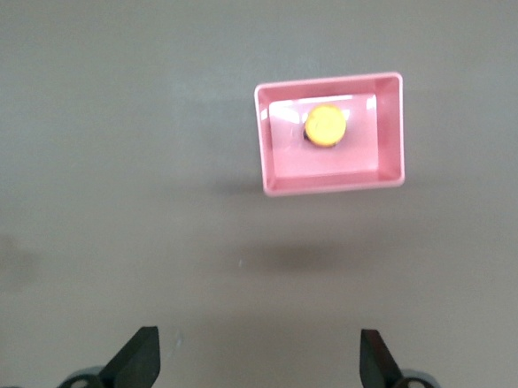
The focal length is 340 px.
Query: As the picture shows it, must the yellow button be moved right or left so that it lines up with the unmoving gripper?
Result: left
Query: To line up with the gripper, should the pink tray at 367,161 travel right or left across the picture?
Result: left
